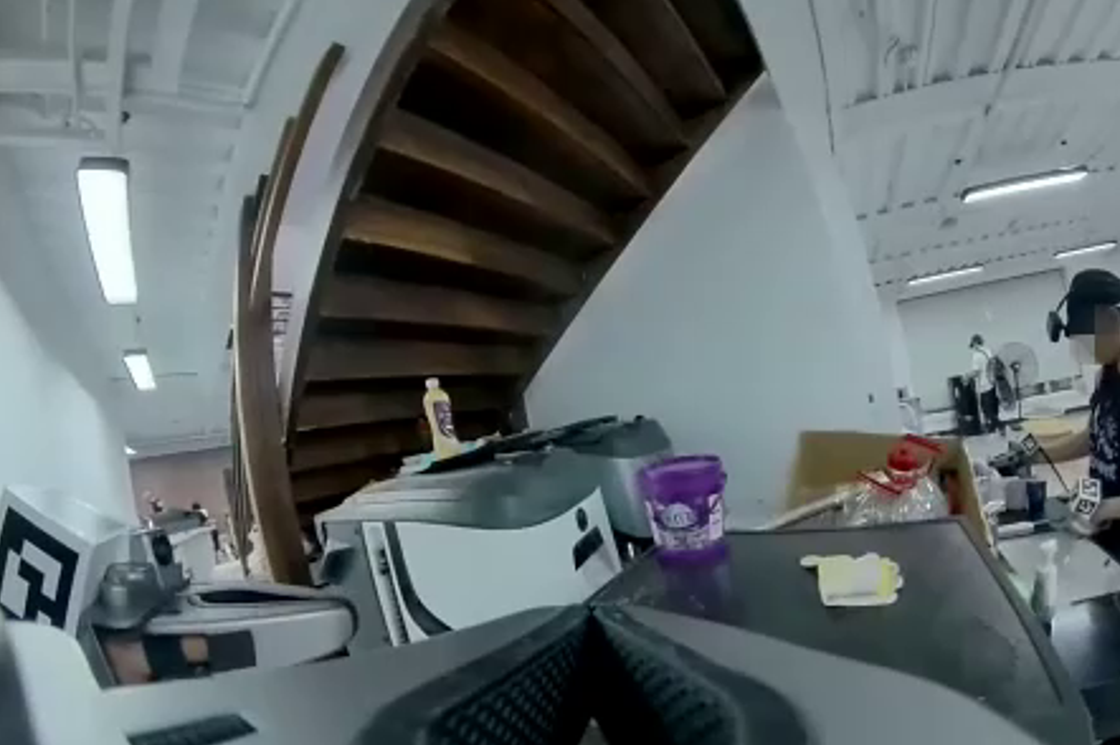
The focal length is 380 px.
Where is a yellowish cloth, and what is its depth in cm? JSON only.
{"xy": [855, 576], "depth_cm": 41.3}
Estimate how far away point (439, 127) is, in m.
0.94
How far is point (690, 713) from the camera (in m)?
0.07
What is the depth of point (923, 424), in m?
4.64
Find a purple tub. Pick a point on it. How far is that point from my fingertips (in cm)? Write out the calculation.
Where the fingertips would meet: at (568, 597), depth ≈ 10.7 cm
Purple tub: at (682, 508), depth ≈ 65.5 cm
Ahead = object depth - fingertip depth = 65.5 - 10.7 = 54.8 cm
Right of the fingertips ≈ 16.6 cm
Down from the fingertips ≈ 10.6 cm
Distance = √(ahead² + right² + down²) = √(54.8² + 16.6² + 10.6²) = 58.2 cm
